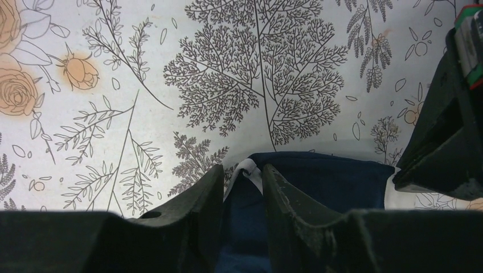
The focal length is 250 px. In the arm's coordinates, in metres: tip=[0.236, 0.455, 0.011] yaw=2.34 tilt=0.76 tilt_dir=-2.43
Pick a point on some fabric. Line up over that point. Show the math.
Fabric: pixel (344, 182)
Going straight down, the gripper lands at: (242, 168)
Error right in the picture ≈ 0.065 m
Error up in the picture ≈ -0.010 m
Picture right, in the arm's axes = (cos(yaw), sin(yaw)) = (cos(2.34), sin(2.34)) = (-0.696, 0.718)
Picture up, in the arm's axes = (-sin(yaw), cos(yaw)) = (-0.718, -0.696)
Move = error right × picture right + error up × picture up = 0.065 × (-0.696, 0.718) + (-0.010) × (-0.718, -0.696) = (-0.038, 0.054) m
Goal = tip + move = (0.236, 0.455) + (-0.038, 0.054) = (0.198, 0.509) m
Length of the move = √((-0.038)² + 0.054²) = 0.066 m
Lined up before the move (within 0.02 m)? 0.066 ≥ 0.02, so no
